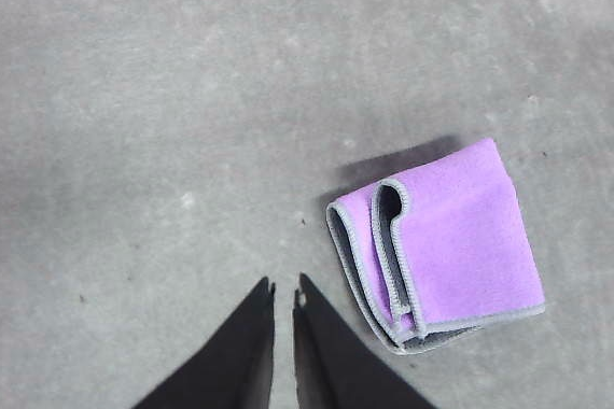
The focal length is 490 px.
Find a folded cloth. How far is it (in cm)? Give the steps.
Position in the image: (443, 241)
Edge pixels: (408, 169), (464, 330)
Size in pixels = sqrt((464 - 408)**2 + (330 - 169)**2) = 170 px
True size ~ 11.9 cm
Distance = focal length * true size / size in pixels = 490 * 11.9 / 170 = 34.3 cm
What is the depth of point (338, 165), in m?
0.36
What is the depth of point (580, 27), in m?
0.46
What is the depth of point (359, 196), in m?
0.34
